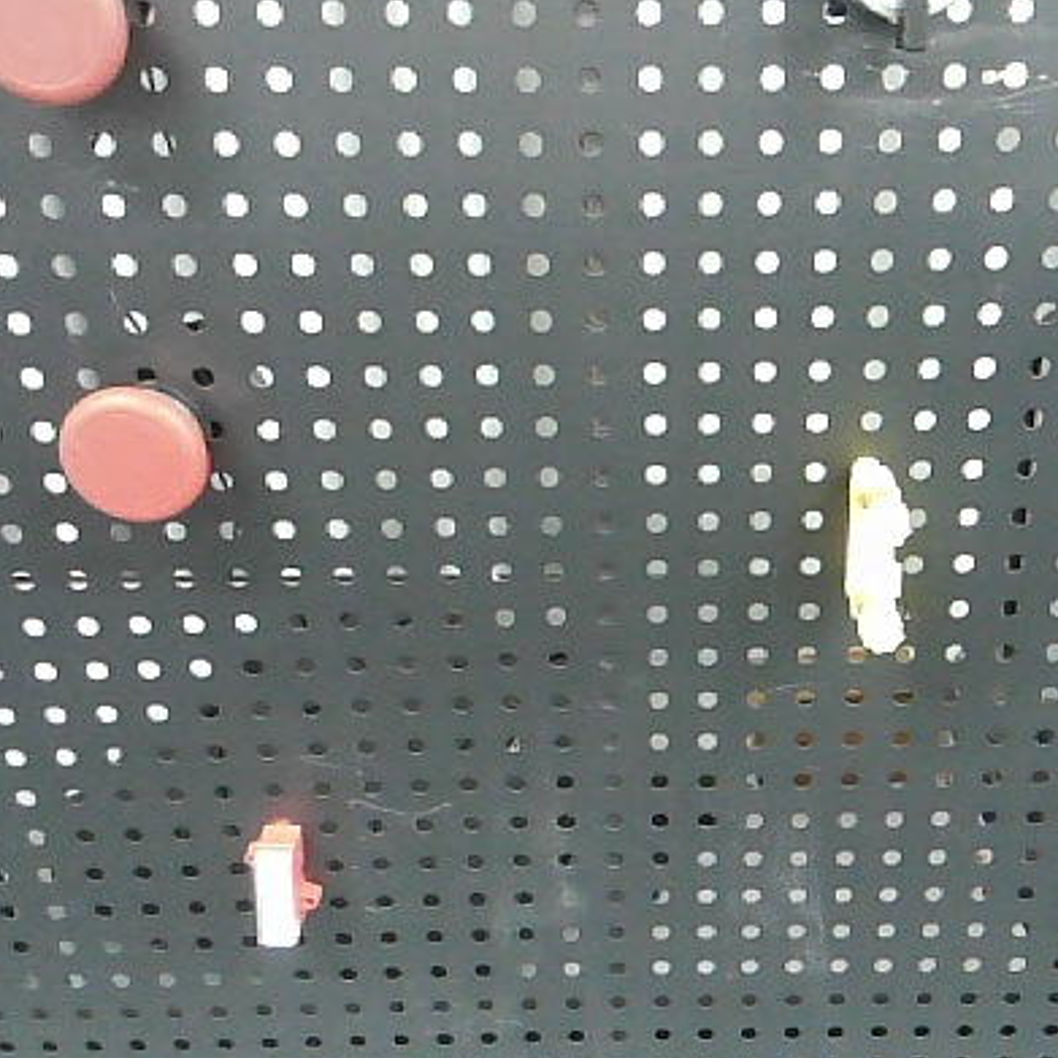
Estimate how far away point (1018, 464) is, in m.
0.40
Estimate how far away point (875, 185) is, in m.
0.36
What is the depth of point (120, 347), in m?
0.37
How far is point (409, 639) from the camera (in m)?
0.41
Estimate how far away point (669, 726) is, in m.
0.43
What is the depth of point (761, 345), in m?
0.38
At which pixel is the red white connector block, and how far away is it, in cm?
(285, 891), 43.8 cm
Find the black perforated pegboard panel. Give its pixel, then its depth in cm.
(447, 566), 40.5 cm
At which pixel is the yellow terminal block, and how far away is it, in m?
(875, 575), 0.367 m
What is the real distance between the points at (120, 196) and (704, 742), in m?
0.23
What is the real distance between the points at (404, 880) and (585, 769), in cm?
7.7
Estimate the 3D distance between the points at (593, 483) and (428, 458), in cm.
4.9
